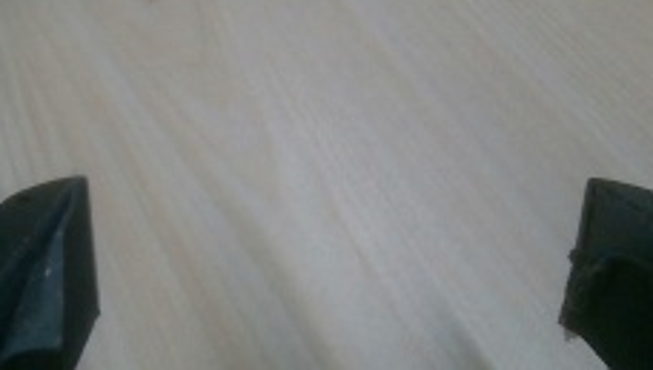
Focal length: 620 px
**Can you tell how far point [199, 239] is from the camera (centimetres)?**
~14.1 cm

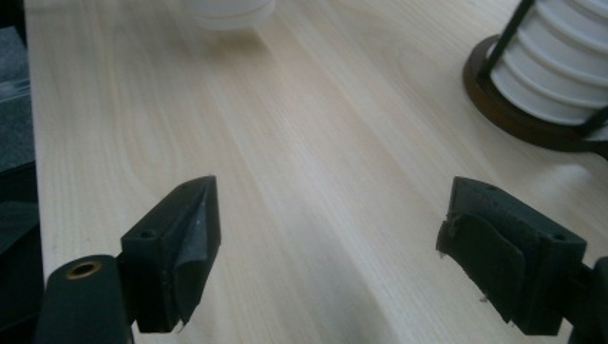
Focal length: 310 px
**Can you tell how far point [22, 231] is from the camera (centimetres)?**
~26.6 cm

